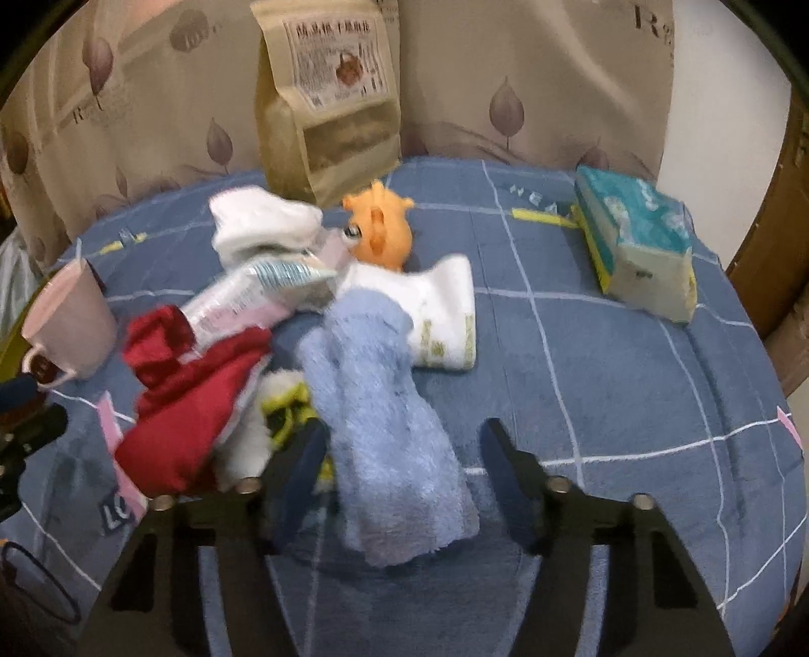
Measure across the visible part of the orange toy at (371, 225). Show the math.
True size ≈ 4.1 cm
Opposite edges: (348, 224), (409, 227)
Size in the image = sqrt((409 - 348)^2 + (227 - 224)^2) = 61 px
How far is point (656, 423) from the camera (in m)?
0.143
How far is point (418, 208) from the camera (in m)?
0.291
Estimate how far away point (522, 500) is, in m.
0.072
